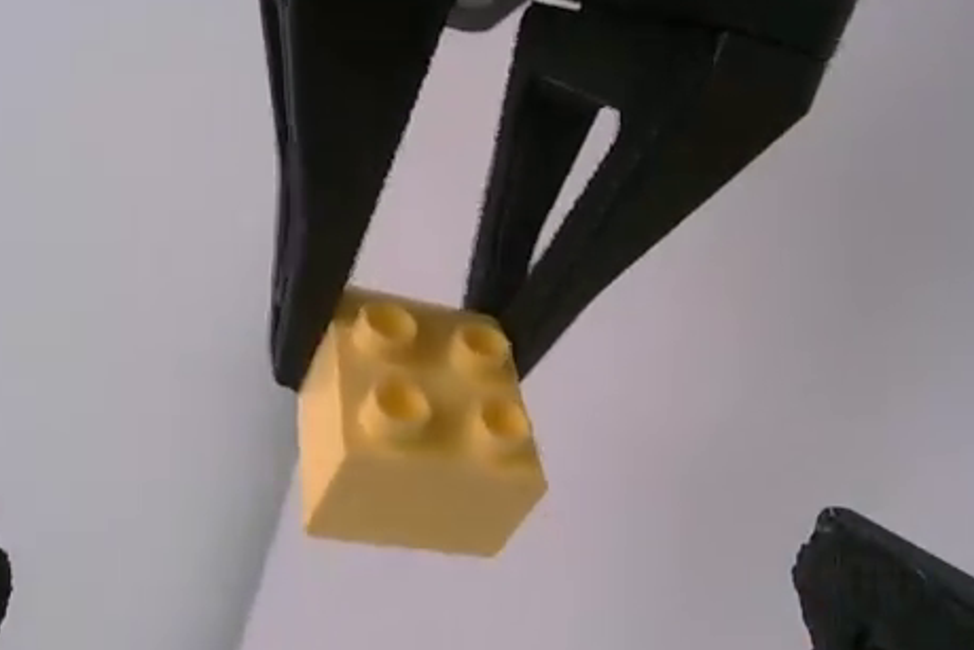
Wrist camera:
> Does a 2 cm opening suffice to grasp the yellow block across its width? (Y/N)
N
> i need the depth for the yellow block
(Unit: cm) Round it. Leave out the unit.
11
